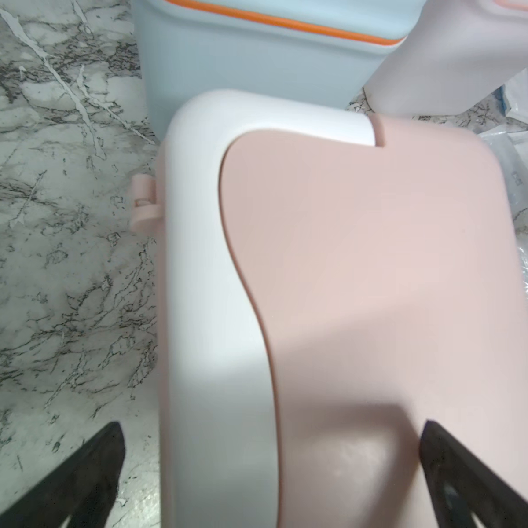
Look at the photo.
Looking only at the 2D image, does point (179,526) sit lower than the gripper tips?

Yes.

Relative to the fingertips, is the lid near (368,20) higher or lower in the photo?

Higher.

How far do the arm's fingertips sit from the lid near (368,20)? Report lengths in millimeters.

Approximately 180 mm.

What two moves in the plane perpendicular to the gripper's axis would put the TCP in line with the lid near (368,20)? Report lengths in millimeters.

Right 51 mm and up 125 mm.

